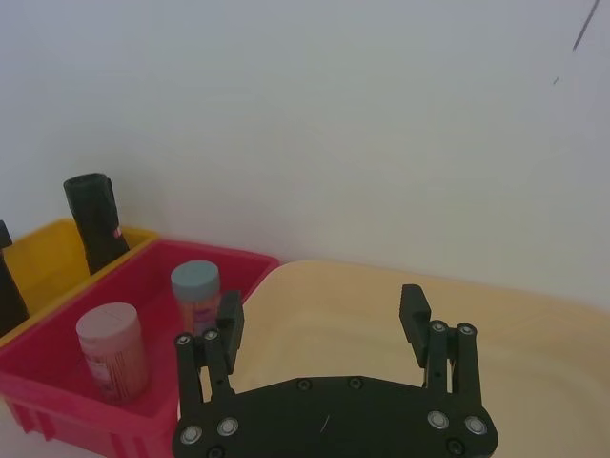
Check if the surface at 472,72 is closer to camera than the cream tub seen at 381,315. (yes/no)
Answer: Yes
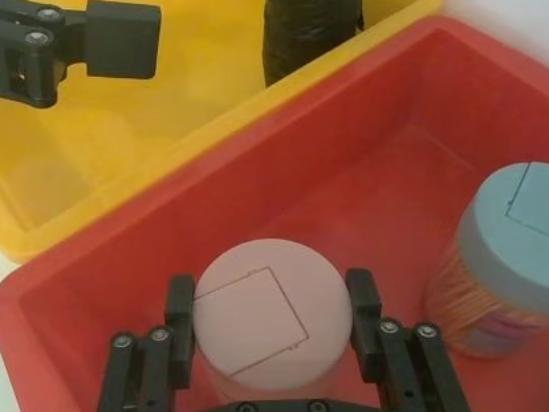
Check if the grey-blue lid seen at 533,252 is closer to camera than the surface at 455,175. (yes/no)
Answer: Yes
